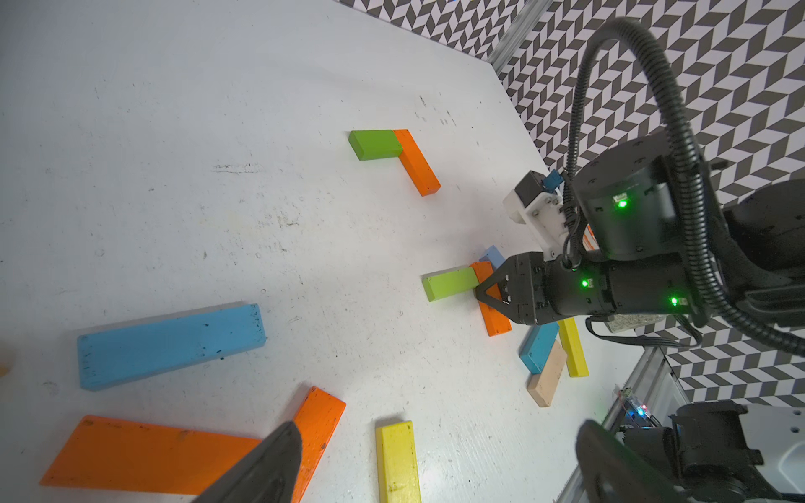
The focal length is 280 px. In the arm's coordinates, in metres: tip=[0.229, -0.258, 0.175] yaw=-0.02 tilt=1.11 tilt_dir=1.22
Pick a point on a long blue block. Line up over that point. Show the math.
Long blue block: pixel (124, 355)
Going straight down, the gripper lands at: (316, 439)
Error right in the picture ≈ -0.118 m
Error up in the picture ≈ 0.039 m
Picture right, in the arm's axes = (cos(yaw), sin(yaw)) = (cos(-0.02), sin(-0.02)) = (1.000, -0.020)
Picture up, in the arm's axes = (-sin(yaw), cos(yaw)) = (0.020, 1.000)
Move = error right × picture right + error up × picture up = -0.118 × (1.000, -0.020) + 0.039 × (0.020, 1.000) = (-0.117, 0.041) m
New position = tip + move = (0.229, -0.258) + (-0.117, 0.041) = (0.112, -0.217) m
Distance to move = √((-0.117)² + 0.041²) = 0.124 m
Lined up before moving (within 0.02 m)? 0.124 ≥ 0.02, so no
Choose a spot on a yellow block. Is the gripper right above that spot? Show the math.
Yellow block: pixel (398, 474)
Going straight down, the gripper lands at: (316, 439)
Error right in the picture ≈ 0.065 m
Error up in the picture ≈ -0.022 m
Picture right, in the arm's axes = (cos(yaw), sin(yaw)) = (cos(-0.02), sin(-0.02)) = (1.000, -0.020)
Picture up, in the arm's axes = (-sin(yaw), cos(yaw)) = (0.020, 1.000)
Move = error right × picture right + error up × picture up = 0.065 × (1.000, -0.020) + (-0.022) × (0.020, 1.000) = (0.065, -0.023) m
New position = tip + move = (0.229, -0.258) + (0.065, -0.023) = (0.294, -0.281) m
Distance to move = √(0.065² + (-0.023)²) = 0.069 m
Lined up (within 0.02 m)? 0.069 ≥ 0.02, so no
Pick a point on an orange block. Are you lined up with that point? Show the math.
Orange block: pixel (412, 158)
Going straight down, the gripper lands at: (316, 439)
Error right in the picture ≈ 0.063 m
Error up in the picture ≈ 0.305 m
Picture right, in the arm's axes = (cos(yaw), sin(yaw)) = (cos(-0.02), sin(-0.02)) = (1.000, -0.020)
Picture up, in the arm's axes = (-sin(yaw), cos(yaw)) = (0.020, 1.000)
Move = error right × picture right + error up × picture up = 0.063 × (1.000, -0.020) + 0.305 × (0.020, 1.000) = (0.069, 0.304) m
New position = tip + move = (0.229, -0.258) + (0.069, 0.304) = (0.298, 0.046) m
Distance to move = √(0.069² + 0.304²) = 0.312 m
Lined up (within 0.02 m)? 0.312 ≥ 0.02, so no
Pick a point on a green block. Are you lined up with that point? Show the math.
Green block: pixel (375, 143)
Going straight down, the gripper lands at: (316, 439)
Error right in the picture ≈ 0.011 m
Error up in the picture ≈ 0.296 m
Picture right, in the arm's axes = (cos(yaw), sin(yaw)) = (cos(-0.02), sin(-0.02)) = (1.000, -0.020)
Picture up, in the arm's axes = (-sin(yaw), cos(yaw)) = (0.020, 1.000)
Move = error right × picture right + error up × picture up = 0.011 × (1.000, -0.020) + 0.296 × (0.020, 1.000) = (0.017, 0.296) m
New position = tip + move = (0.229, -0.258) + (0.017, 0.296) = (0.246, 0.038) m
Distance to move = √(0.017² + 0.296²) = 0.296 m
Lined up (within 0.02 m)? 0.296 ≥ 0.02, so no
